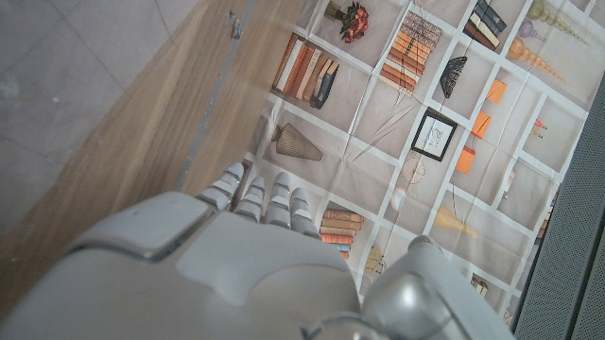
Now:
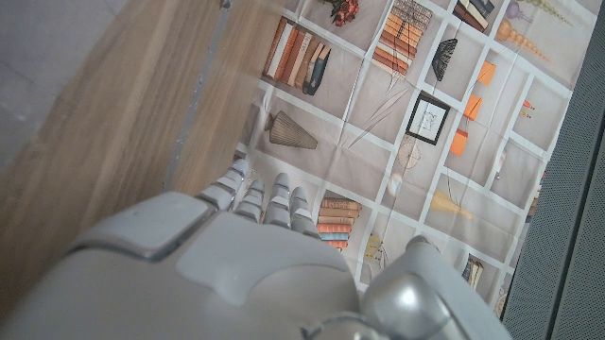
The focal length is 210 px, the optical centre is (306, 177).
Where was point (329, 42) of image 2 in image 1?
[338, 58]
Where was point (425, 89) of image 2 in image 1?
[432, 106]
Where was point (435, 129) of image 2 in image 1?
[441, 146]
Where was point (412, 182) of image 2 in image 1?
[416, 198]
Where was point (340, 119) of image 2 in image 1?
[346, 132]
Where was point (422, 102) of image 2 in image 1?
[428, 118]
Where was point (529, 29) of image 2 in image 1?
[543, 48]
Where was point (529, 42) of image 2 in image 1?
[543, 61]
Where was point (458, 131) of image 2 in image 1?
[466, 149]
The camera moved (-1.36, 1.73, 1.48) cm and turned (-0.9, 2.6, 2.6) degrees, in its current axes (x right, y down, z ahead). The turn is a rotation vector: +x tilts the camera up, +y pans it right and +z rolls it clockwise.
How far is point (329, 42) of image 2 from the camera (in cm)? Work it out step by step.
Same point in image 1: (338, 58)
Lens distortion: small, but non-square pixels can throw off triangulation
Depth ≈ 52.4 cm
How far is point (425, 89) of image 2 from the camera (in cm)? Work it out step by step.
Same point in image 1: (432, 106)
Lens distortion: small, but non-square pixels can throw off triangulation
Depth ≈ 56.3 cm
